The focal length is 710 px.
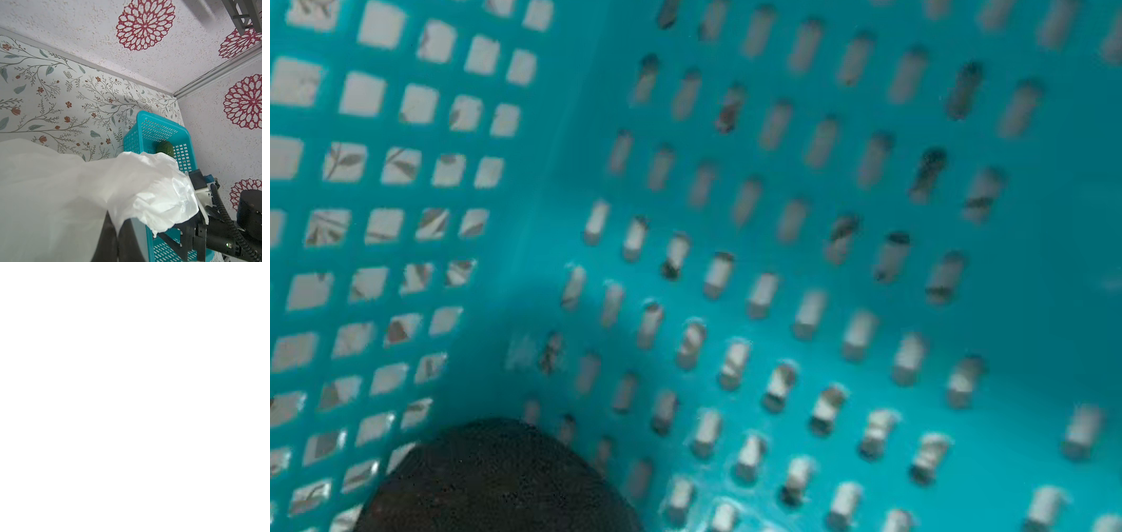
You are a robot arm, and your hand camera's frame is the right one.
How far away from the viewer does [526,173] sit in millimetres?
150

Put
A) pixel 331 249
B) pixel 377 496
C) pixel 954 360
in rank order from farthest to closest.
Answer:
1. pixel 954 360
2. pixel 377 496
3. pixel 331 249

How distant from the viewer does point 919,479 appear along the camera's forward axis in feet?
0.52

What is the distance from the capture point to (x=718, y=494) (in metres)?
0.16

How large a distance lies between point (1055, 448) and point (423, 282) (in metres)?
0.12

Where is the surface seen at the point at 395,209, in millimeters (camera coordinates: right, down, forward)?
(-52, -9, 116)

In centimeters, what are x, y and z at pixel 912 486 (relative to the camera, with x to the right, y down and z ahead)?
(3.6, 3.7, 15.8)

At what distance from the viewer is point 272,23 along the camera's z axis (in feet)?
0.26

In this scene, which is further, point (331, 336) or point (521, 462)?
point (521, 462)

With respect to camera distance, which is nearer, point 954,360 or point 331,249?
point 331,249

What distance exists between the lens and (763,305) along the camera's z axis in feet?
0.51

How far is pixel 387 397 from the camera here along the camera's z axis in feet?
0.44

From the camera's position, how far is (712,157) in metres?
0.15

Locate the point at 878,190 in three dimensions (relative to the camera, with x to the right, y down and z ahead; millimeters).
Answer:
(32, -14, 150)

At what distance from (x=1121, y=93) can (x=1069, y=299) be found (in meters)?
0.03

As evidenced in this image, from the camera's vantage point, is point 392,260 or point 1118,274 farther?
point 1118,274

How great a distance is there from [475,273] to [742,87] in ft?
0.21

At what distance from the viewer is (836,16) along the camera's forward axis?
146mm

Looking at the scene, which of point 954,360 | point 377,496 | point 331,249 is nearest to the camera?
point 331,249

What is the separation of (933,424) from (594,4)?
3.89 inches

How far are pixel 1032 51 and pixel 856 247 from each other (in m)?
0.04

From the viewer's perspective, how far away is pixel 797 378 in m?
0.16

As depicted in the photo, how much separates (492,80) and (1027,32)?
0.09m
